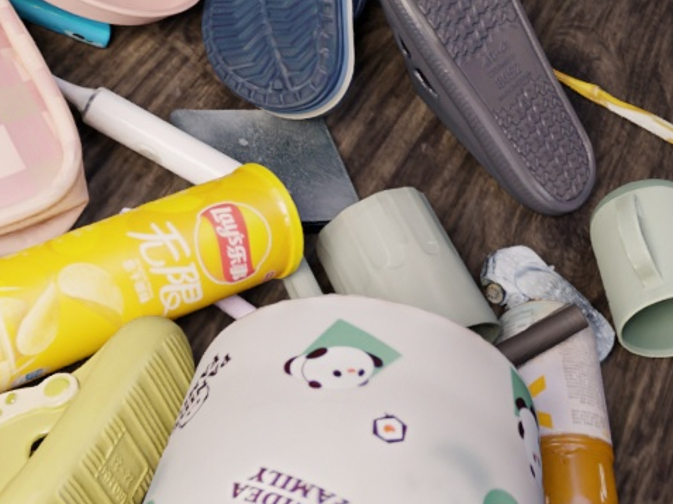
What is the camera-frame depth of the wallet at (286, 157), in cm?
86.6
